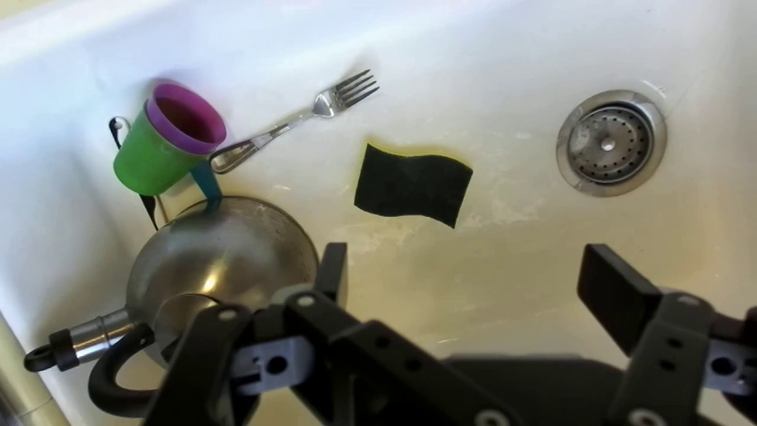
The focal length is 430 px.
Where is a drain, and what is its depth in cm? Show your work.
Location: (611, 141)
Edge pixels: (557, 143), (665, 143)
Apparent span = 665 − 557 = 108 px
Physical span ≈ 11.0 cm
Distance = focal length × physical span / apparent span = 430 × 11.0 / 108 = 43.8 cm
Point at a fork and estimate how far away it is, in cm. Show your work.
Location: (348, 92)
Edge pixels: (210, 165), (374, 79)
Apparent span = √((374 − 210)² + (165 − 79)²) = 185 px
Physical span ≈ 20.5 cm
Distance = focal length × physical span / apparent span = 430 × 20.5 / 185 = 47.6 cm
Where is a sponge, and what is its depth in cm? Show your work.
Location: (416, 184)
Edge pixels: (360, 176), (464, 194)
Apparent span = √((464 − 360)² + (194 − 176)²) = 106 px
Physical span ≈ 11.5 cm
Distance = focal length × physical span / apparent span = 430 × 11.5 / 106 = 46.7 cm
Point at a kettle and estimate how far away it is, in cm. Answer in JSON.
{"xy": [229, 253], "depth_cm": 41.1}
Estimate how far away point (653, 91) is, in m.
0.436
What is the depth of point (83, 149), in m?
0.470
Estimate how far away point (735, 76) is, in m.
0.412
